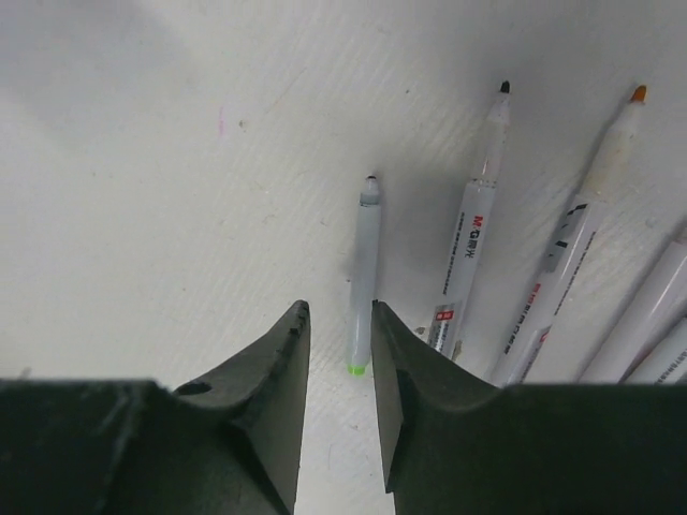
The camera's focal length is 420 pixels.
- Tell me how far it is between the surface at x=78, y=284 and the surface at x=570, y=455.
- About 25.7 centimetres.
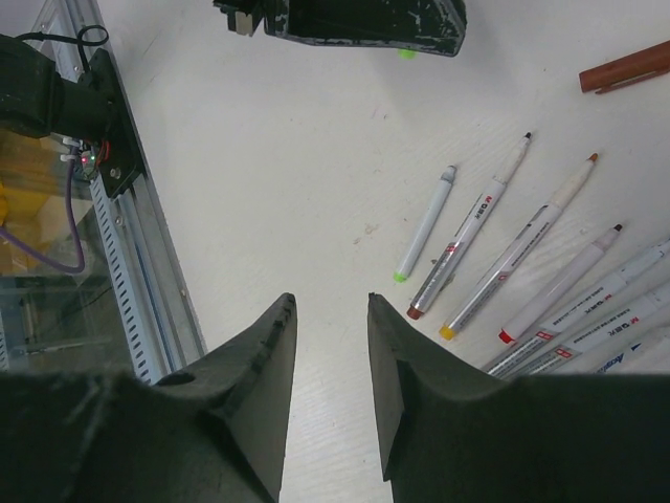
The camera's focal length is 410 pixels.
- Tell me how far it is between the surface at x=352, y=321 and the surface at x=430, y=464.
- About 23.8 centimetres.
